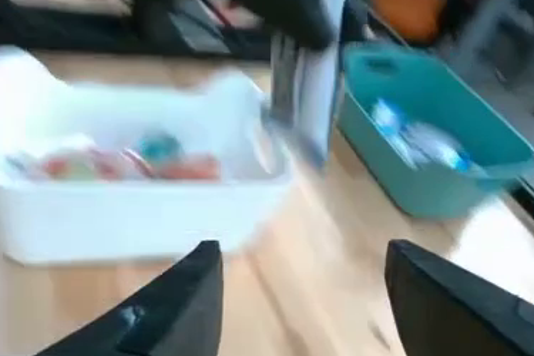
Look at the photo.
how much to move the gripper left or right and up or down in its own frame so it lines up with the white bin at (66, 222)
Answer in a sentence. The in-plane displacement from the gripper axis to the white bin at (66, 222) amounts to 13.3 cm left and 6.0 cm down.
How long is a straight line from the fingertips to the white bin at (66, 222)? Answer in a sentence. From the fingertips, the distance to the white bin at (66, 222) comes to 21.0 cm.
